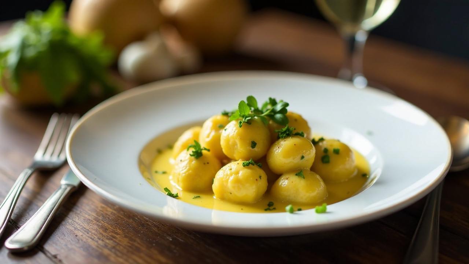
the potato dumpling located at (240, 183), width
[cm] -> My estimate is 3.5 cm.
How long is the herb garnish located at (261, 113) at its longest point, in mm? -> 41 mm or so.
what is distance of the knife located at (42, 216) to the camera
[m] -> Looks like 0.441 m.
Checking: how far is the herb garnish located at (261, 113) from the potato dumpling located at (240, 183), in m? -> My estimate is 0.066 m.
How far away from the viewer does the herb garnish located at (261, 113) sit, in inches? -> It's about 19.3 in away.
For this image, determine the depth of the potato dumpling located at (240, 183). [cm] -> 44.8 cm or so.
